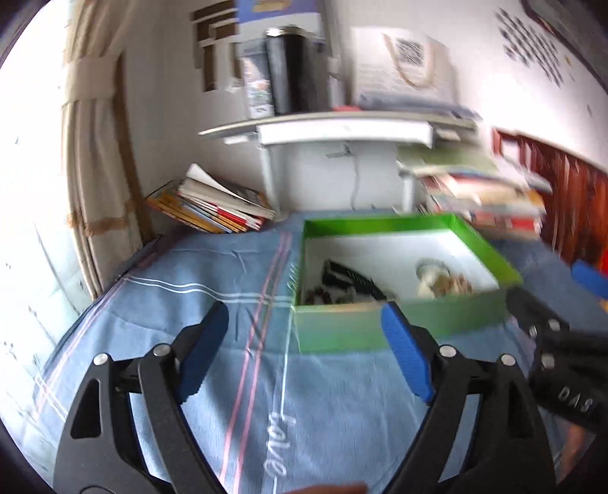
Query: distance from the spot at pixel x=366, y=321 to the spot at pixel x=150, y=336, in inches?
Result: ~11.3 in
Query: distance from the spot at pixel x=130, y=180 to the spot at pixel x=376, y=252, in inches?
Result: ~21.2 in
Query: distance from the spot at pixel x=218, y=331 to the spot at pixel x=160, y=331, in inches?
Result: ~10.1 in
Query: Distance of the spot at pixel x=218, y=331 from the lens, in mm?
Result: Depth: 94 mm.
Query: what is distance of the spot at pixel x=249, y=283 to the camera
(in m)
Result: About 0.361 m.
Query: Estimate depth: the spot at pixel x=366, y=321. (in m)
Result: Somewhere near 0.206 m.
